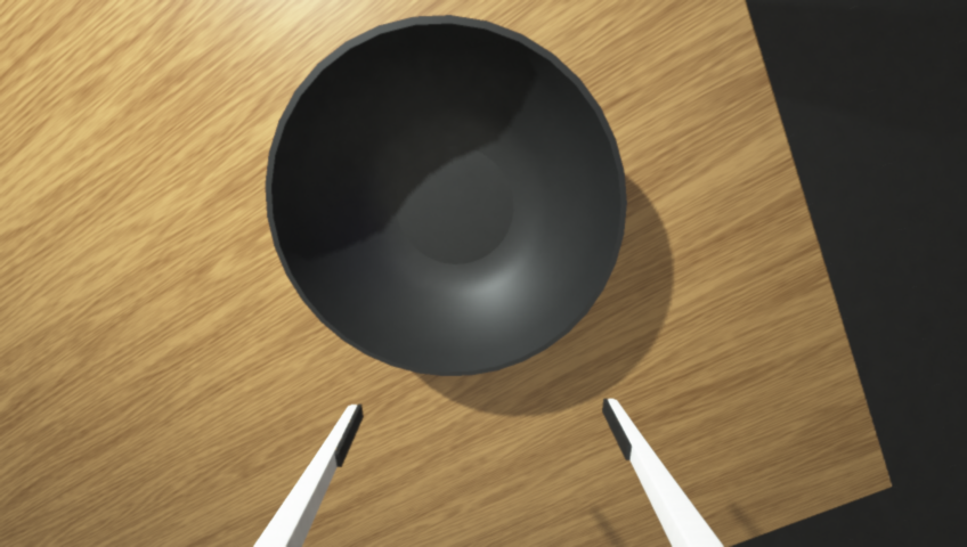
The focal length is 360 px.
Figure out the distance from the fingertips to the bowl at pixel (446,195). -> 5.7 in
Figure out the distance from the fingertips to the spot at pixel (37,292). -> 13.5 in
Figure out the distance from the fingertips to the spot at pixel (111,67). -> 11.1 in
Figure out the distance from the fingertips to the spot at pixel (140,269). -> 10.8 in
